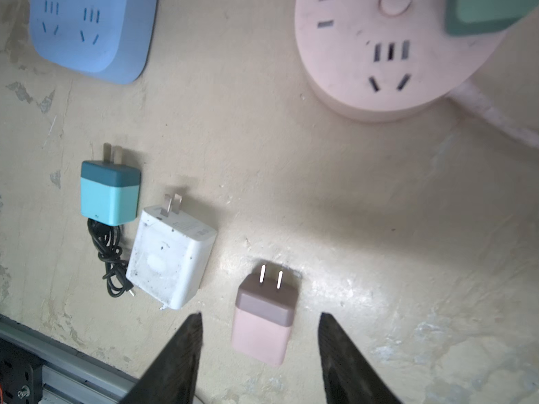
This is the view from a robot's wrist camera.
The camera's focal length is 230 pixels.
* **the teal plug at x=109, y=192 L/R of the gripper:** left
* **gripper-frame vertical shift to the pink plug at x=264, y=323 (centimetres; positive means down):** 5
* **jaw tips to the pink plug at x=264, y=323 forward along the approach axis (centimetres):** 4
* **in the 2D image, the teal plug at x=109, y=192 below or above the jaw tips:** above
